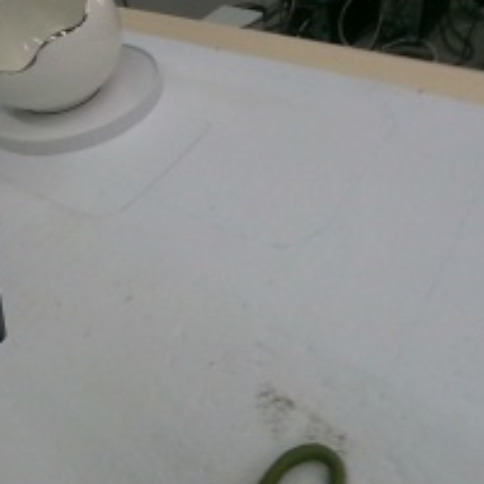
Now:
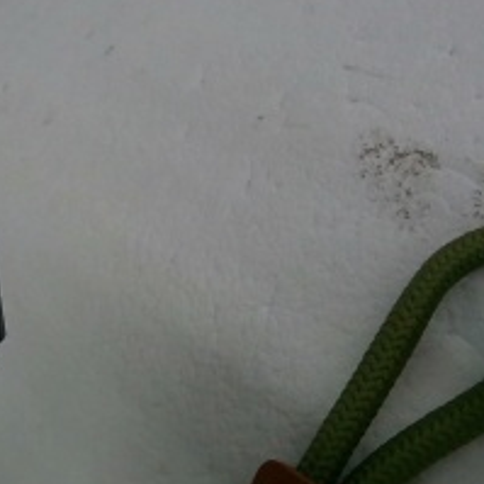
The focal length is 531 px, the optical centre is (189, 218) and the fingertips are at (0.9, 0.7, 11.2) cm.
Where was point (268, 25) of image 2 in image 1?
[221, 308]
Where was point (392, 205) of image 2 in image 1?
[270, 425]
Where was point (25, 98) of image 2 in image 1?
[72, 315]
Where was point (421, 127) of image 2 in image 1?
[289, 386]
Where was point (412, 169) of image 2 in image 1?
[281, 407]
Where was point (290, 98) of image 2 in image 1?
[228, 355]
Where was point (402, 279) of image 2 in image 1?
[267, 464]
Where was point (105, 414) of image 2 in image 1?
out of view
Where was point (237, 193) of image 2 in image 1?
[194, 404]
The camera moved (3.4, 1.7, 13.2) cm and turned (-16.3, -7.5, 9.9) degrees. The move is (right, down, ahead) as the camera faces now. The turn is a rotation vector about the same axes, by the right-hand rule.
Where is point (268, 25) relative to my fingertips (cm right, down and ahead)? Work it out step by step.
Match in image 1: (221, 308)
Lens distortion: small
With the camera's turn undone = (221, 308) rotated by (16.3, 7.5, -9.9) degrees = (294, 144)
Disparity in y = 144 - 25 = 119 px
Pixels from centre = 144 - 218 = -74 px
Depth = (focal length * move down - pixels from centre * move ahead) / disparity = (531 * 1.7 - (-74) * 13.2) / 119 = (902.7 - (-976.8)) / 119 = 1879.5 / 119 = 15.8 cm
Right of the camera = (x - centre x) * depth / focal length = (268 - 189) * 15.8 / 531 = 2.4 cm
Down from the camera = (y - centre y) * depth / focal length = (25 - 218) * 15.8 / 531 = -5.7 cm
From the fingertips = (right, down, depth) - fingertips = (2.4, -5.7, 15.8) - (0.9, 0.7, 11.2) = (1.5, -6.4, 4.6) cm
Between the fingers? no
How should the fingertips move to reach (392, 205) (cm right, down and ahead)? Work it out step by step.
Match in image 1: (270, 425)
Lens distortion: small
With the camera's turn undone = (270, 425) rotated by (16.3, 7.5, -9.9) degrees = (357, 247)
Disparity in y = 247 - 205 = 42 px
Pixels from centre = 247 - 218 = 29 px
Depth = (focal length * move down - pixels from centre * move ahead) / disparity = (531 * 1.7 - 29 * 13.2) / 42 = (902.7 - 382.8) / 42 = 519.9 / 42 = 12.4 cm
Right of the camera = (x - centre x) * depth / focal length = (392 - 189) * 12.4 / 531 = 4.7 cm
Down from the camera = (y - centre y) * depth / focal length = (205 - 218) * 12.4 / 531 = -0.3 cm
From the fingertips = (right, down, depth) - fingertips = (4.7, -0.3, 12.4) - (0.9, 0.7, 11.2) = (3.8, -1.0, 1.2) cm
Between the fingers? maybe
